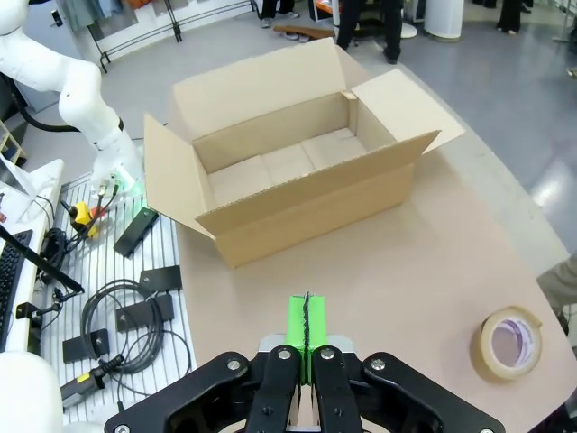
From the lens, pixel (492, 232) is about 53 centimetres away.
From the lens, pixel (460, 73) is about 232 centimetres away.
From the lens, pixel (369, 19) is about 274 centimetres away.
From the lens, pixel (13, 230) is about 84 centimetres away.
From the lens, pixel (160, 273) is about 74 centimetres away.
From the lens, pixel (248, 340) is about 49 centimetres away.
